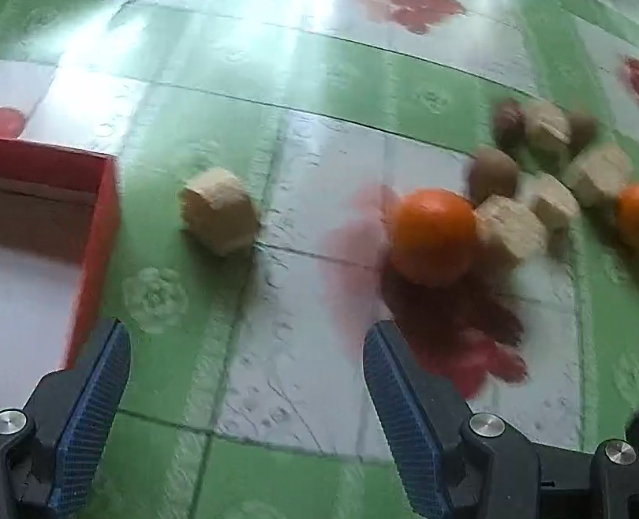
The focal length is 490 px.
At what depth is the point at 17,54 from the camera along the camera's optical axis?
0.606 feet

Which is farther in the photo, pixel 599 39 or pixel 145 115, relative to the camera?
pixel 599 39

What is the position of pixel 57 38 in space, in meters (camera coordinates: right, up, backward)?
(-0.126, 0.108, -0.195)

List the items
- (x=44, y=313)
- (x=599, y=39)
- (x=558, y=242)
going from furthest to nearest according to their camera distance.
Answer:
1. (x=599, y=39)
2. (x=558, y=242)
3. (x=44, y=313)

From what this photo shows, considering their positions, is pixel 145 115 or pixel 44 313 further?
pixel 145 115

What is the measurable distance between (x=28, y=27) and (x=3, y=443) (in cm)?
21.6

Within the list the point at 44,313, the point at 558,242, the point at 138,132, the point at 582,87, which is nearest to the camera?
the point at 44,313

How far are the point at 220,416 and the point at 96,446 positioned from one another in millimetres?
60

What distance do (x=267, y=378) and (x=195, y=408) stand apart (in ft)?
0.082

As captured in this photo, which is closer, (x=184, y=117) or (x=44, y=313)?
(x=44, y=313)

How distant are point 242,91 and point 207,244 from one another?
0.081 metres

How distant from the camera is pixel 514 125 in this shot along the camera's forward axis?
0.717 ft

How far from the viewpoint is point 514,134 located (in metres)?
0.220

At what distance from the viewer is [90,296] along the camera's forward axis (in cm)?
13.4

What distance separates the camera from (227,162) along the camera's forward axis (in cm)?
18.5

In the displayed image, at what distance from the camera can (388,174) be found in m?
0.201

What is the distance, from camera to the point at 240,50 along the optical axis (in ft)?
0.707

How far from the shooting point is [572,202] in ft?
0.664

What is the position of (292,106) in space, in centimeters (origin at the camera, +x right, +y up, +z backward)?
(-1.1, 6.7, -20.6)

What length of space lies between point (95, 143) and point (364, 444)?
5.94 inches

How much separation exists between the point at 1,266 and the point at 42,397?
83 mm

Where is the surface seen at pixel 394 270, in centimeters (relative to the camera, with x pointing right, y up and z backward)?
(2.8, -0.4, -18.0)

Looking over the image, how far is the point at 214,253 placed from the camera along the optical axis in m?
0.167
